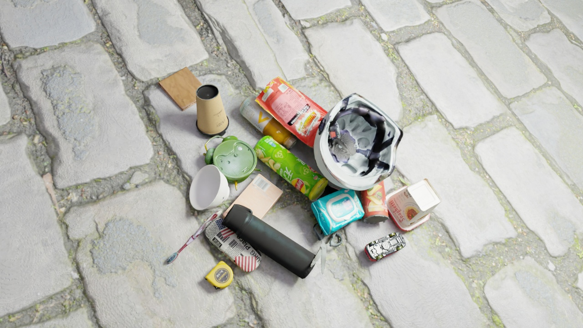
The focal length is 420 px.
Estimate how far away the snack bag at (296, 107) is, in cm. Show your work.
Opposite edges: (256, 96), (314, 140)
Real size across the view ≈ 20.3 cm
Size in the image = √((314 - 256)² + (140 - 96)²) = 73 px
Depth = focal length · real size / size in the image = 420 · 20.3 / 73 = 116.8 cm
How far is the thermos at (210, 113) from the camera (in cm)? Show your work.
Opposite edges: (211, 84), (212, 136)
Real size across the view ≈ 14.1 cm
Size in the image = √((212 - 211)² + (136 - 84)²) = 52 px
Depth = focal length · real size / size in the image = 420 · 14.1 / 52 = 113.9 cm
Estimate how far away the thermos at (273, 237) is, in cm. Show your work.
Opposite edges: (227, 212), (311, 270)
Real size across the view ≈ 25.0 cm
Size in the image = √((311 - 227)² + (270 - 212)²) = 102 px
Depth = focal length · real size / size in the image = 420 · 25.0 / 102 = 102.9 cm
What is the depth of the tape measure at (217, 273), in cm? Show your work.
Opposite edges: (229, 266), (212, 285)
Real size across the view ≈ 6.2 cm
Size in the image = √((229 - 212)² + (285 - 266)²) = 25 px
Depth = focal length · real size / size in the image = 420 · 6.2 / 25 = 104.2 cm
